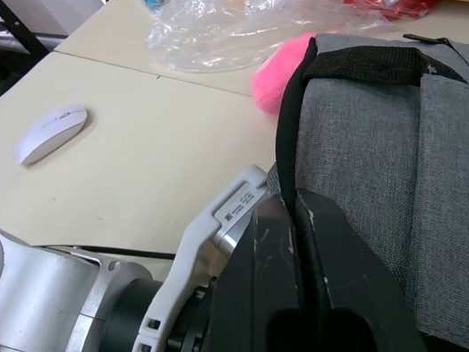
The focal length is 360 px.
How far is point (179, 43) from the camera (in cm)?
45.7
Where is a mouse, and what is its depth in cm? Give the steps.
Position in the image: (62, 124)
Endpoints: (14, 156), (86, 109)
Size in the image = √((86 - 14)² + (156 - 109)²) = 86 px
Physical size ≈ 10.9 cm
Distance from the camera = focal length × physical size / size in the image = 360 × 10.9 / 86 = 45.6 cm
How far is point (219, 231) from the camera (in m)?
0.157
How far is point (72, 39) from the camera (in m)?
0.634
